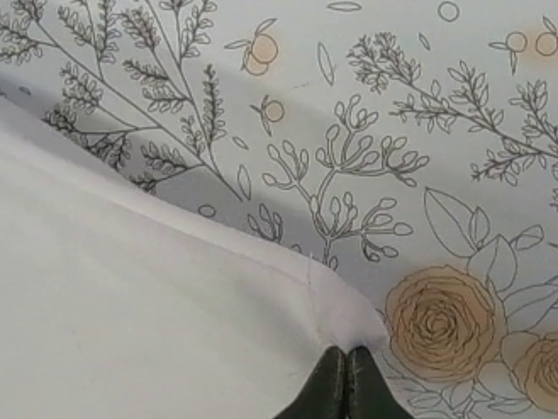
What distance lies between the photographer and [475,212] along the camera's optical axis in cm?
20.6

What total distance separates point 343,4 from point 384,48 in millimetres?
19

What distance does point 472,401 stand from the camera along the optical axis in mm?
209

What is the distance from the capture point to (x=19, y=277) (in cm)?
25.8

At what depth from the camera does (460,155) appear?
20.7 centimetres

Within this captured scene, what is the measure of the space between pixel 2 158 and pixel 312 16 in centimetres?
12.3

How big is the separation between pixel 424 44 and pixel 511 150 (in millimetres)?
42

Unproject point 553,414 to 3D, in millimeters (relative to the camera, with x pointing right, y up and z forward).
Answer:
(88, -66, 200)

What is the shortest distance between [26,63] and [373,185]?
13.5 cm

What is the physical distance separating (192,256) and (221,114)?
4.9cm

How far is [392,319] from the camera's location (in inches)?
8.52

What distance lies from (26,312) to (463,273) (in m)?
0.16

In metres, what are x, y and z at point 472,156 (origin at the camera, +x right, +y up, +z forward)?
(0.061, 0.017, 0.206)

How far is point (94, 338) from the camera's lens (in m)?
0.25

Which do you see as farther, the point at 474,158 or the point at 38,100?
the point at 38,100

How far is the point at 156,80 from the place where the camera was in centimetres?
24.0

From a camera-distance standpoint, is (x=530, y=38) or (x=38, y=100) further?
(x=38, y=100)

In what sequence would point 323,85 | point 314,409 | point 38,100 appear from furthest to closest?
point 38,100 → point 323,85 → point 314,409

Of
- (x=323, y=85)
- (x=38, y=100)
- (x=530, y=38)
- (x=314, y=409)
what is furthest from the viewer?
(x=38, y=100)

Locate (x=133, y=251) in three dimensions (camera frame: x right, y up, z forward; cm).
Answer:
(-5.0, -1.5, 23.8)

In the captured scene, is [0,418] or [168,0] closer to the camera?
[168,0]

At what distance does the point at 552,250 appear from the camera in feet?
0.65

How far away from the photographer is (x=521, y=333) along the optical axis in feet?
0.67
